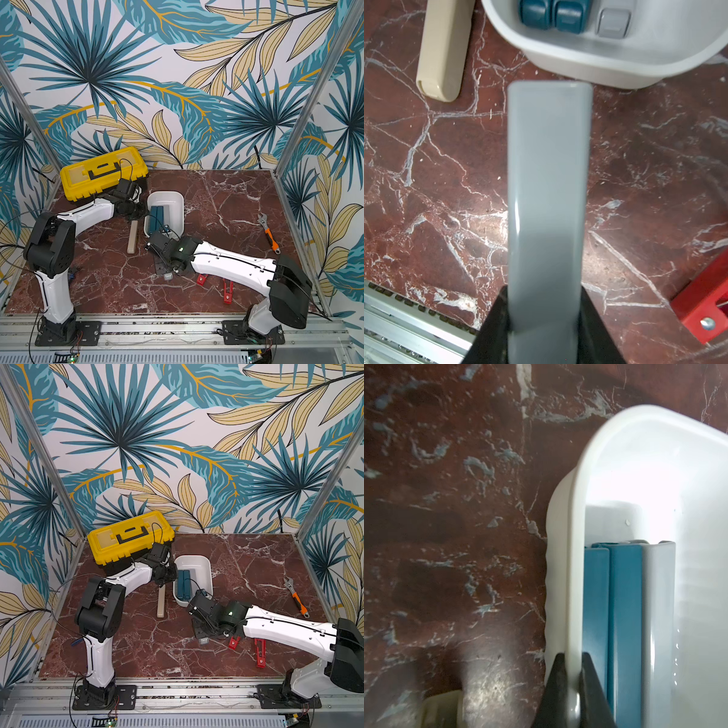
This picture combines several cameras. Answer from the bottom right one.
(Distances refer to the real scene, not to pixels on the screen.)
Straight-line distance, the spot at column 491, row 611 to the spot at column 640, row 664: 10 cm.
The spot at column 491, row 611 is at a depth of 13 cm.
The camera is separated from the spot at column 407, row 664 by 12 cm.
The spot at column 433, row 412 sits 12 cm from the camera.
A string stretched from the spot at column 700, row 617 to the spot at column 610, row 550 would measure 13 cm.
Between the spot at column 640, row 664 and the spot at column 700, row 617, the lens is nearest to the spot at column 640, row 664.
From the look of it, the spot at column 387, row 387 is 11 cm from the camera.
